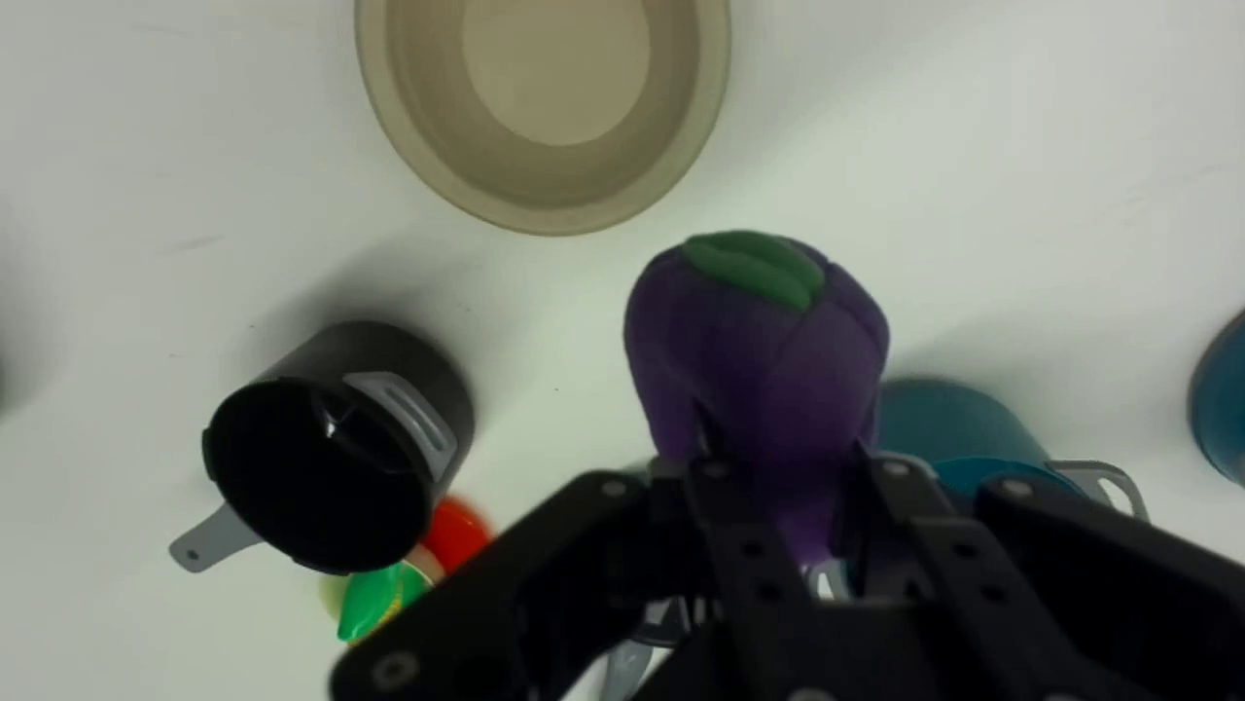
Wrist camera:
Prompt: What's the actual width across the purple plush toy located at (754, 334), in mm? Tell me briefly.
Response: About 60 millimeters.

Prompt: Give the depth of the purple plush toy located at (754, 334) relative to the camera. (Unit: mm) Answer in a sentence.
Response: I'd say 143 millimeters.

